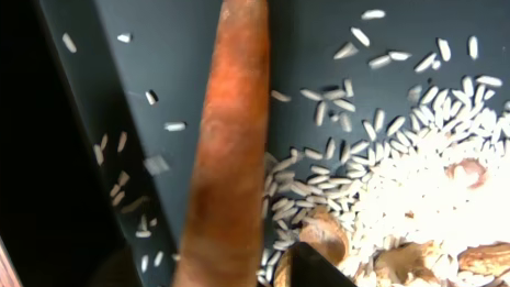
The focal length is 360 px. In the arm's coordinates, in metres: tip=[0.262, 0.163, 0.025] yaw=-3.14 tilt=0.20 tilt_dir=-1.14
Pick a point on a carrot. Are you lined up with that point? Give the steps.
Carrot: pixel (228, 141)
Going straight down, the gripper lands at: (211, 241)
Gap right in the image ≈ 0.004 m
Gap up in the image ≈ 0.029 m
Image right, in the arm's axes = (cos(yaw), sin(yaw)) = (cos(-3.14), sin(-3.14)) = (-1.000, -0.002)
Image up, in the arm's axes = (-sin(yaw), cos(yaw)) = (0.002, -1.000)
Move = gap right × image right + gap up × image up = 0.004 × (-1.000, -0.002) + 0.029 × (0.002, -1.000) = (-0.004, -0.029) m
Target = tip + move = (0.262, 0.163) + (-0.004, -0.029) = (0.258, 0.134) m
Distance to move = √((-0.004)² + (-0.029)²) = 0.029 m
Lined up (within 0.02 m)? 0.029 ≥ 0.02, so no
